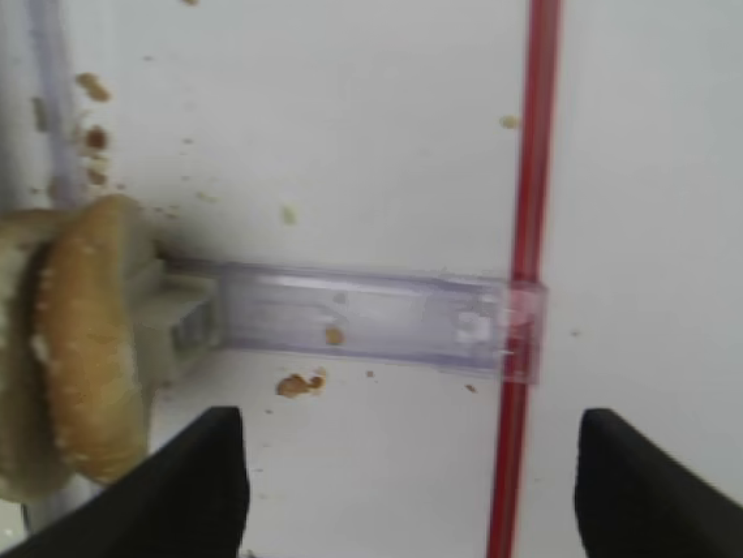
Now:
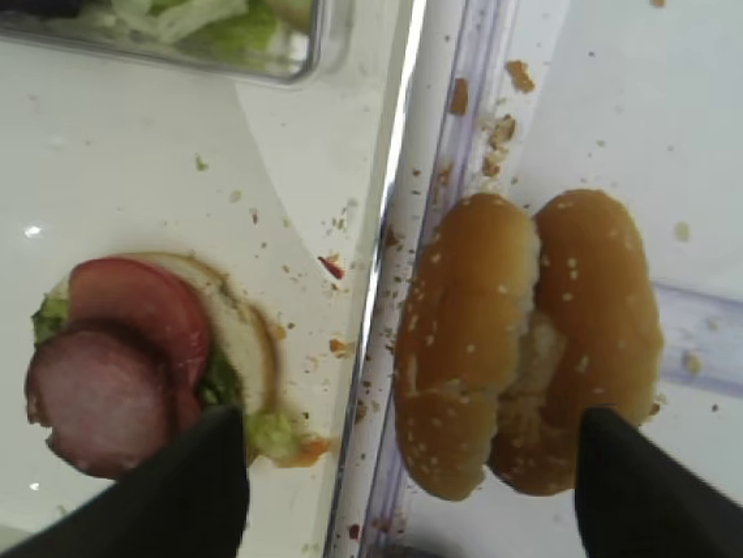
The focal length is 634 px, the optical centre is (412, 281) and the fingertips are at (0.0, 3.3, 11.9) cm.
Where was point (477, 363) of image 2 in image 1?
out of view
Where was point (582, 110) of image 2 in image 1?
[160, 112]
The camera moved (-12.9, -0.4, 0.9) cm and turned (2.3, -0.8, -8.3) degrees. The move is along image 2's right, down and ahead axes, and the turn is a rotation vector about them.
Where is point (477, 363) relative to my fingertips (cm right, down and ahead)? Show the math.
Same point in image 1: out of view, so can't triangulate
Estimated depth ~ 14.4 cm
Right of the camera = (x - centre x) * depth / focal length = (477 - 412) * 14.4 / 634 = 1.5 cm
Down from the camera = (y - centre y) * depth / focal length = (363 - 281) * 14.4 / 634 = 1.9 cm
From the fingertips = (right, down, depth) - fingertips = (1.5, 1.9, 14.4) - (0.0, 3.3, 11.9) = (1.5, -1.4, 2.5) cm
If I closed now, would that point be between the fingertips? no
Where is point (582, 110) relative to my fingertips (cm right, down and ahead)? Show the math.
Same point in image 1: (160, 112)
Lens distortion: small
With the camera's turn undone = (160, 112) rotated by (-2.3, 0.8, 8.3) degrees = (198, 106)
Parallax in x = 198 - 582 = -384 px
Pixels from centre = 198 - 412 = -214 px
Depth = (focal length * move right - pixels from centre * move ahead) / parallax = (634 * (-12.9) - (-214) * 0.9) / (-384) = (-8178.6 - (-192.6)) / (-384) = -7986 / (-384) = 20.8 cm
Right of the camera = (x - centre x) * depth / focal length = (582 - 412) * 20.8 / 634 = 5.6 cm
Down from the camera = (y - centre y) * depth / focal length = (110 - 281) * 20.8 / 634 = -5.6 cm
From the fingertips = (right, down, depth) - fingertips = (5.6, -5.6, 20.8) - (0.0, 3.3, 11.9) = (5.6, -8.9, 8.9) cm
If I closed now, would that point be between the fingertips? no
